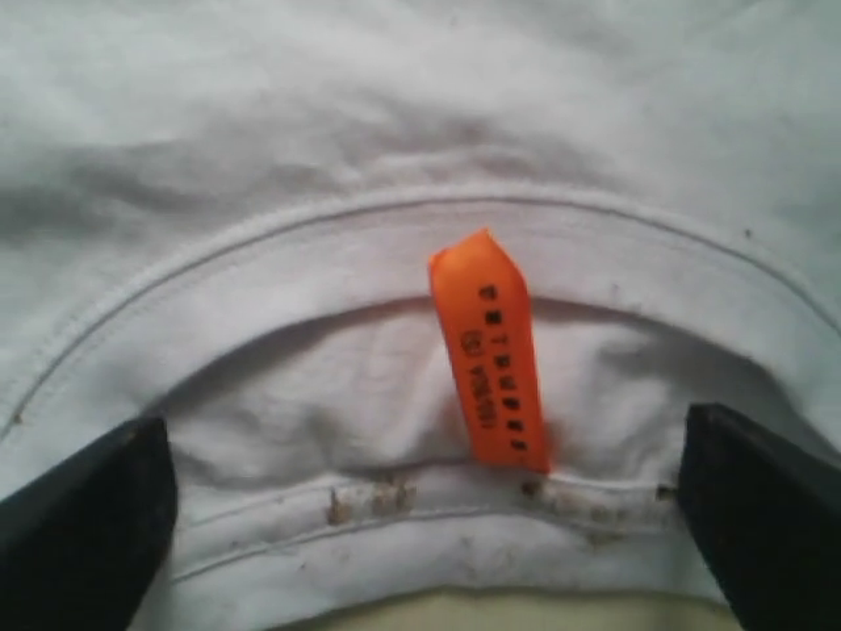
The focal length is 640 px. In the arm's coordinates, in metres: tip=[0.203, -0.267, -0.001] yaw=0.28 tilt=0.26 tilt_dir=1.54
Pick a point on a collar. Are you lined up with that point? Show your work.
Collar: pixel (396, 500)
Spot straight below the gripper: (426, 455)
Gap right in the picture ≈ -0.006 m
Gap up in the picture ≈ -0.010 m
Picture right, in the arm's axes = (cos(yaw), sin(yaw)) = (cos(0.28), sin(0.28)) = (0.961, 0.276)
Picture up, in the arm's axes = (-sin(yaw), cos(yaw)) = (-0.276, 0.961)
Move = gap right × picture right + gap up × picture up = -0.006 × (0.961, 0.276) + (-0.010) × (-0.276, 0.961) = (-0.003, -0.011) m
Target = tip + move = (0.203, -0.267) + (-0.003, -0.011) = (0.200, -0.278) m
Distance to move = √((-0.003)² + (-0.011)²) = 0.011 m
Lined up (within 0.02 m)? 0.011 < 0.02, so yes
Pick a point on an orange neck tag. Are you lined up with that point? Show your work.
Orange neck tag: pixel (493, 356)
Spot straight below the gripper: (426, 455)
Gap right in the picture ≈ 0.009 m
Gap up in the picture ≈ 0.023 m
Picture right, in the arm's axes = (cos(yaw), sin(yaw)) = (cos(0.28), sin(0.28)) = (0.961, 0.276)
Picture up, in the arm's axes = (-sin(yaw), cos(yaw)) = (-0.276, 0.961)
Move = gap right × picture right + gap up × picture up = 0.009 × (0.961, 0.276) + 0.023 × (-0.276, 0.961) = (0.002, 0.025) m
Target = tip + move = (0.203, -0.267) + (0.002, 0.025) = (0.205, -0.242) m
Distance to move = √(0.002² + 0.025²) = 0.025 m
Lined up (within 0.02 m)? 0.025 ≥ 0.02, so no
